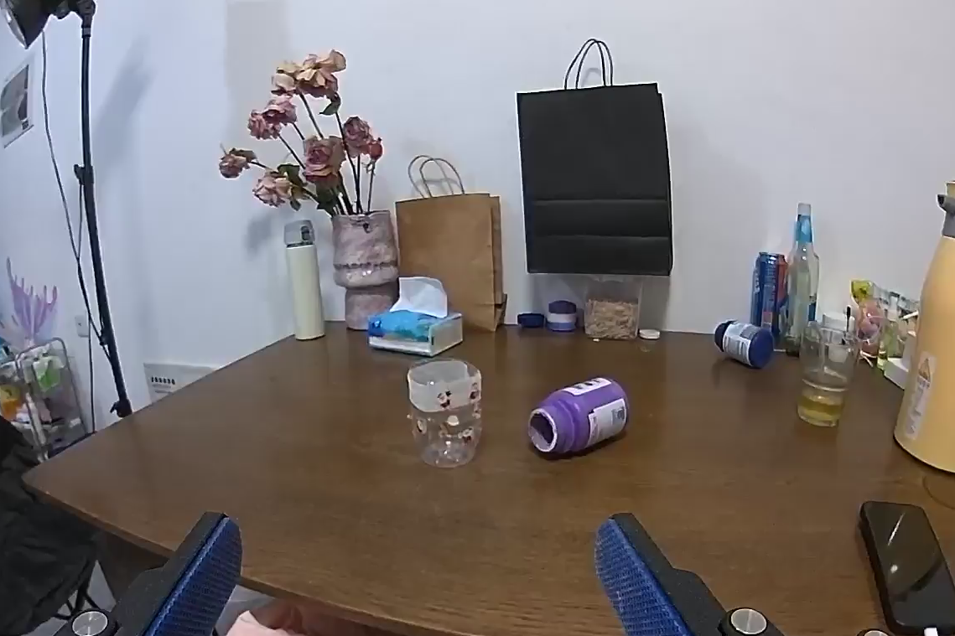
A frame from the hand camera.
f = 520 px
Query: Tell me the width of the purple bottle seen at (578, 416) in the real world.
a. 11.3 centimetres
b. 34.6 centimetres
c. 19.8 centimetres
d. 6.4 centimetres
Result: d. 6.4 centimetres
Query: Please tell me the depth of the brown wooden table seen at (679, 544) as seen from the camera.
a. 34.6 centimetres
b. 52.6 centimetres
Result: a. 34.6 centimetres
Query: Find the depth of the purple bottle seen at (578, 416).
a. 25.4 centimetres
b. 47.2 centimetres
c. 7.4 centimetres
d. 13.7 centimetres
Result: b. 47.2 centimetres
